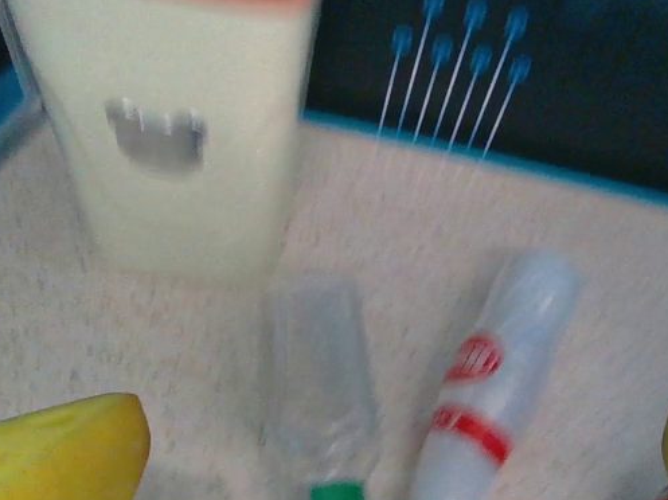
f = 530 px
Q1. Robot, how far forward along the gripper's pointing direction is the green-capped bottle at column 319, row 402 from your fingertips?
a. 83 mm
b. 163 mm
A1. b.

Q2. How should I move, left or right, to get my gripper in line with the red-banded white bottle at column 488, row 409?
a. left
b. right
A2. b.

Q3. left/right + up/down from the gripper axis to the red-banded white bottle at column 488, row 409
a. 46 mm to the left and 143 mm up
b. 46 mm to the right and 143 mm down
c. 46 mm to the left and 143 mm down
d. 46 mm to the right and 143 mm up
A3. b.

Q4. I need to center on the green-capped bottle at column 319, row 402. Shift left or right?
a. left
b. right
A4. a.

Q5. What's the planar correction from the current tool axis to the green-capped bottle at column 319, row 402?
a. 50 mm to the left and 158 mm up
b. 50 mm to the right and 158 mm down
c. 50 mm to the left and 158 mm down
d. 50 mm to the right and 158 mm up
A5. c.

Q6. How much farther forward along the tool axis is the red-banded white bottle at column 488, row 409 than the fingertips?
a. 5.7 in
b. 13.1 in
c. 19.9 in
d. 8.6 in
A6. a.

